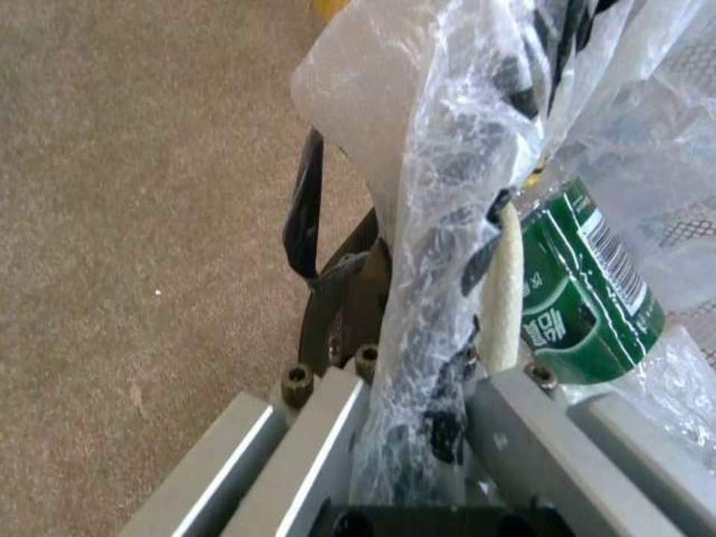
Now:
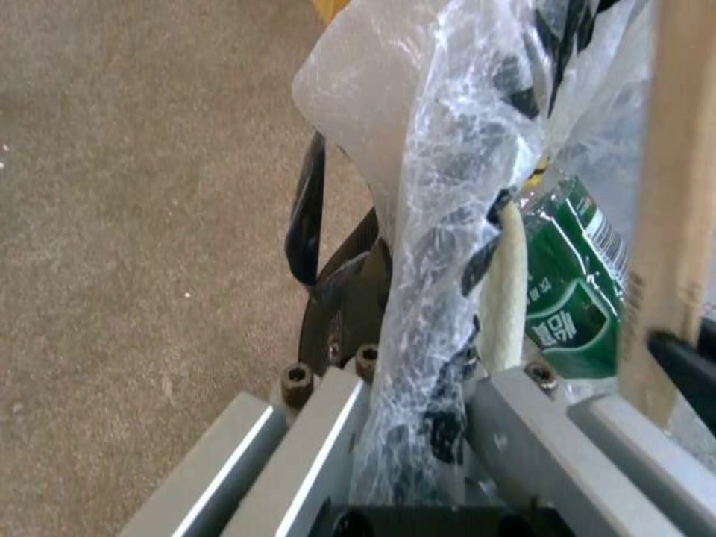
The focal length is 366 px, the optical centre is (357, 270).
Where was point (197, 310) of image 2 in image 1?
[169, 309]
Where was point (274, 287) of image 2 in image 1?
[254, 279]
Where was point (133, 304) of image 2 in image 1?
[97, 305]
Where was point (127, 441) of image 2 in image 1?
[91, 458]
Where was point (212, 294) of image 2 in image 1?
[185, 290]
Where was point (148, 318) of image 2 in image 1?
[113, 320]
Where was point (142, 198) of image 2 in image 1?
[105, 187]
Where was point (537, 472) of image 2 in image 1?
on the gripper
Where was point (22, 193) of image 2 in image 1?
out of view
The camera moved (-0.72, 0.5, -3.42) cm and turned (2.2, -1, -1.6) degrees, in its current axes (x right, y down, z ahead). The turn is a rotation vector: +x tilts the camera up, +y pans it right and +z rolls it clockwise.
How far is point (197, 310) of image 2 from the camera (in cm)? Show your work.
Same point in image 1: (169, 309)
Lens distortion: small, but non-square pixels can throw off triangulation
Depth by eye ≈ 39.8 cm
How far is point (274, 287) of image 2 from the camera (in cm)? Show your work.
Same point in image 1: (254, 279)
Lens distortion: small
Without the rotation = (254, 279) rotated by (-2.2, 1, 1.6) degrees = (260, 290)
Disparity in x = 260 − 274 = -14 px
Pixels from centre = 260 − 357 = -97 px
Depth = (focal length × move right − pixels from centre × move ahead) ÷ disparity = (366 × (-0.72) − (-97) × (-3.42)) ÷ (-14) = (-263.52 − 331.74) ÷ (-14) = -595.26 ÷ (-14) = 42.5 cm
